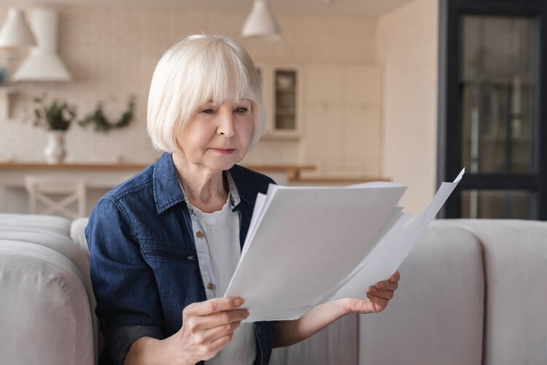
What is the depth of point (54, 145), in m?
6.465
